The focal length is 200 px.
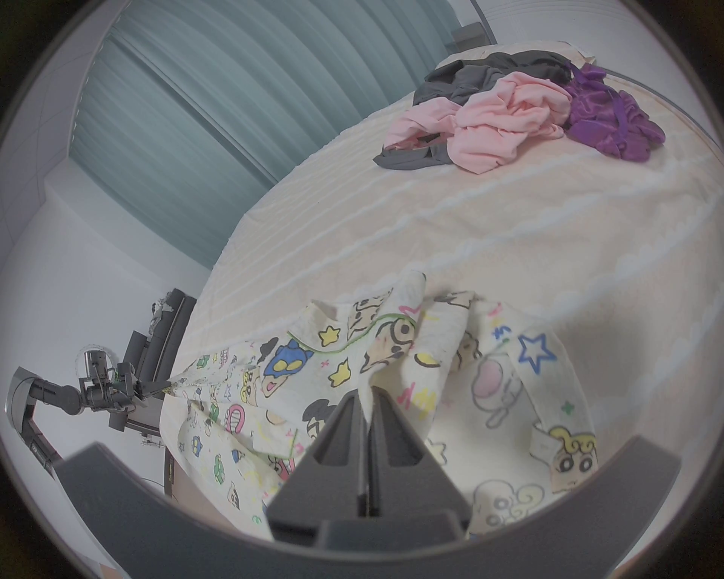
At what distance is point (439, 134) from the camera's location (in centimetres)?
27.1

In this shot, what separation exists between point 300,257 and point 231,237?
110.0 cm

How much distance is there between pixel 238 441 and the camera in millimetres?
176

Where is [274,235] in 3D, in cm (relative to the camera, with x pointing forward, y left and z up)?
(51.2, 24.5, 15.5)

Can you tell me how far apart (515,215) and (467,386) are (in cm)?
15.7

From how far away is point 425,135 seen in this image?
27.9 cm

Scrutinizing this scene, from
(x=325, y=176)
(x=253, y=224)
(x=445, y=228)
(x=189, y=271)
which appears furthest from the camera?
(x=189, y=271)

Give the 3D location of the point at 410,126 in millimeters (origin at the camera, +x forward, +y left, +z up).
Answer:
(246, -77, 256)

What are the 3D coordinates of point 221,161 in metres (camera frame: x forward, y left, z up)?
(1.153, 1.094, 1.013)

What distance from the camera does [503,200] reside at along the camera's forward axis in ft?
0.53

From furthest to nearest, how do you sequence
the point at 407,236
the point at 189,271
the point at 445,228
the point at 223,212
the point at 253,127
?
the point at 189,271 > the point at 223,212 > the point at 253,127 > the point at 407,236 > the point at 445,228

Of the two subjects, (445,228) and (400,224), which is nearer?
(445,228)

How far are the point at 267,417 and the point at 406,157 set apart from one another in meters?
0.42

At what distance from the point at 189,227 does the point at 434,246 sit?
2.43 metres

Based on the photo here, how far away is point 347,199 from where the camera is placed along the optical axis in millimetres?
352

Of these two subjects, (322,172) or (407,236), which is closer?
(407,236)

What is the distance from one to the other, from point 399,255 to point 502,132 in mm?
199

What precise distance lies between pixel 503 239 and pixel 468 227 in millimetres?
37

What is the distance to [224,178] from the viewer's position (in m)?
1.27

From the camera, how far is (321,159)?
730mm

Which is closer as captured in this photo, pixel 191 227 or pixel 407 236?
pixel 407 236

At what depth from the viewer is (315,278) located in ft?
0.90

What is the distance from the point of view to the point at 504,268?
13.4 cm
